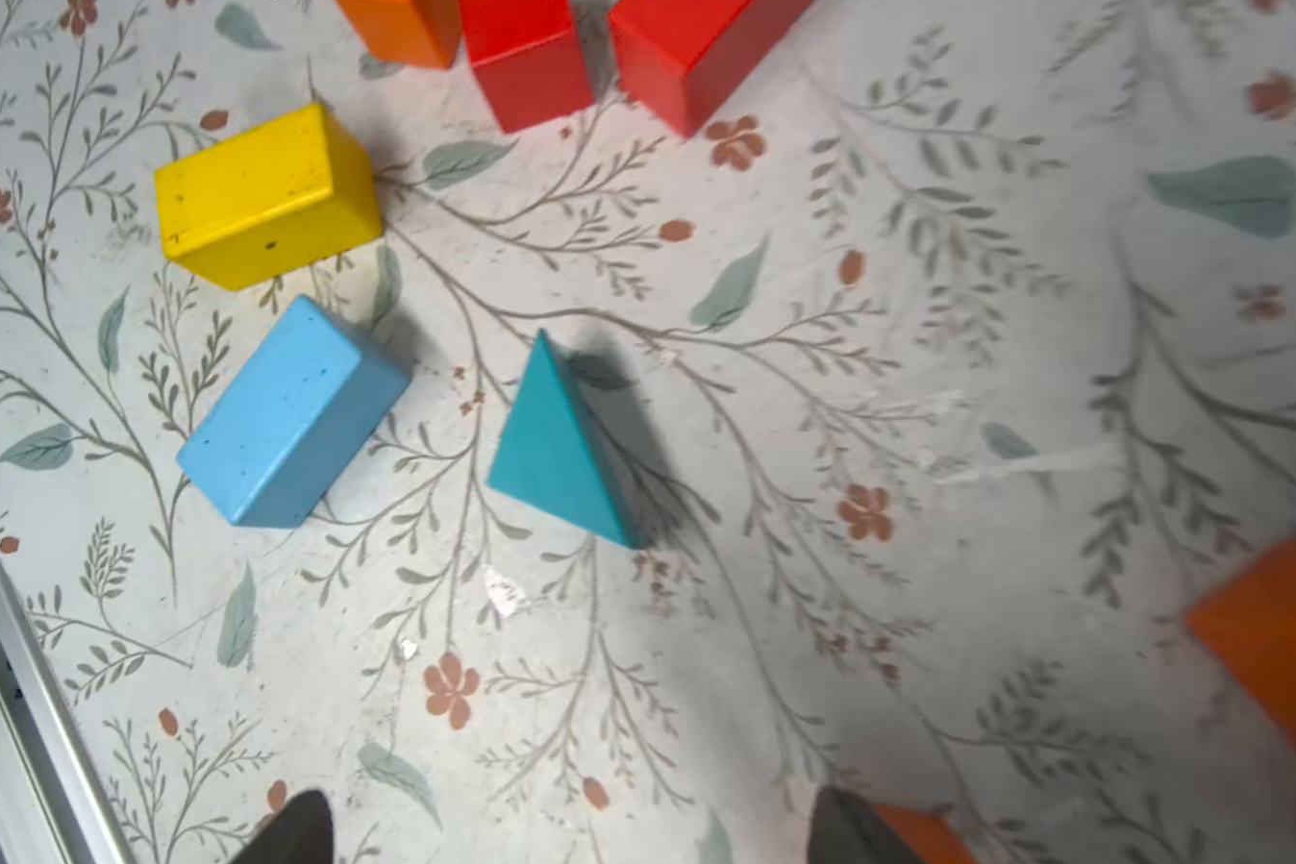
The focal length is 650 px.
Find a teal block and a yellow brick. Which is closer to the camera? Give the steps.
Teal block: at (548, 471), depth: about 15.6 cm
Yellow brick: at (266, 203), depth: about 18.4 cm
Comparison: 15.6 < 18.4
Answer: teal block
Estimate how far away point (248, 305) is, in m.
0.215
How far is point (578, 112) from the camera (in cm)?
19.9
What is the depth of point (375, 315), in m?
0.205
